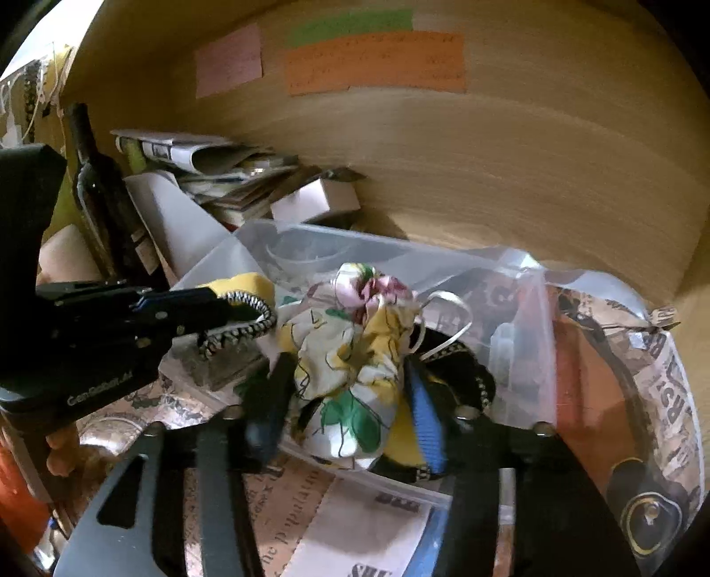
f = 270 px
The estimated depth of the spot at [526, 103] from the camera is 157mm.
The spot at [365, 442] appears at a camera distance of 82mm.
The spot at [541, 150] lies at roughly 178mm from the camera.
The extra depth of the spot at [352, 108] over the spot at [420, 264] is 32mm.
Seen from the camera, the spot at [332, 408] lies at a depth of 90mm.
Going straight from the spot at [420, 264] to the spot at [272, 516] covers 208mm.
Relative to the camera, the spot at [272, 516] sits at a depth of 121mm.
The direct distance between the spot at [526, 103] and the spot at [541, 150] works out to 46mm.
